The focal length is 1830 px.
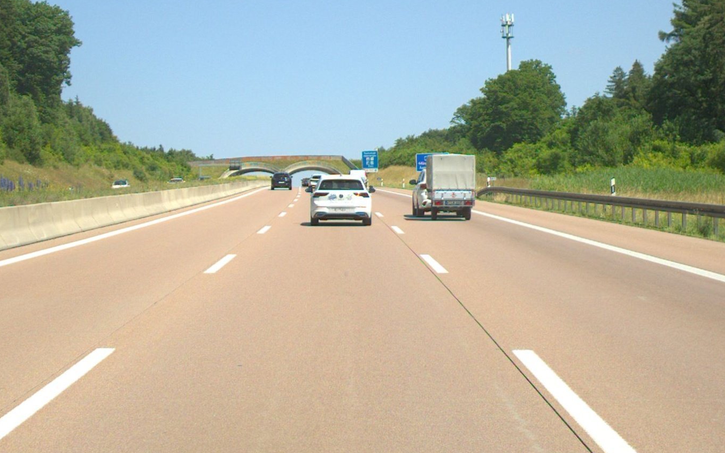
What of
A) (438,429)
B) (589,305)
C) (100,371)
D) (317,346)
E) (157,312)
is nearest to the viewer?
(438,429)

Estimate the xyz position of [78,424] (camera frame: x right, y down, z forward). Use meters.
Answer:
(-1.70, 1.18, 10.99)

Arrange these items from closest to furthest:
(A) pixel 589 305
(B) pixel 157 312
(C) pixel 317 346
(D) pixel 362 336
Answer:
(C) pixel 317 346 < (D) pixel 362 336 < (B) pixel 157 312 < (A) pixel 589 305

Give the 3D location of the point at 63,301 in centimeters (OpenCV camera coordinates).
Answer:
(-344, 85, 2111)

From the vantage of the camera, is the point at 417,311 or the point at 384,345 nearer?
the point at 384,345

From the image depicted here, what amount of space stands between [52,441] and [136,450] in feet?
2.01

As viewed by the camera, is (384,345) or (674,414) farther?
(384,345)

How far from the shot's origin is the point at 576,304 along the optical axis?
68.2 ft

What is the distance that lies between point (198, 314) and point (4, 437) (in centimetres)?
876

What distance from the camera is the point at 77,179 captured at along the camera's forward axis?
5343 centimetres

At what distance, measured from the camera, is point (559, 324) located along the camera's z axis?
1805 centimetres

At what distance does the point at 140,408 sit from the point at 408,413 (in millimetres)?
1715

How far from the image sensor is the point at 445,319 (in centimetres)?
1872

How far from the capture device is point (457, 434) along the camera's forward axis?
34.8 feet

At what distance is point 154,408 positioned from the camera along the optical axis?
38.5ft

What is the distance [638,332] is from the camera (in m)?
17.1

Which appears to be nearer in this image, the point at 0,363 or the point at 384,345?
the point at 0,363

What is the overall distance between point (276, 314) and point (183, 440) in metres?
9.00

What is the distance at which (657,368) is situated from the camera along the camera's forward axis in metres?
14.2

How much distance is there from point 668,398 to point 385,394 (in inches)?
75.3

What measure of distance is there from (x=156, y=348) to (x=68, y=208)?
91.6 ft

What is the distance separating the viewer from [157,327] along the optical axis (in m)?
17.6

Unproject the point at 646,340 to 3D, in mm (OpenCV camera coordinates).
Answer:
(2560, 1019, 16527)
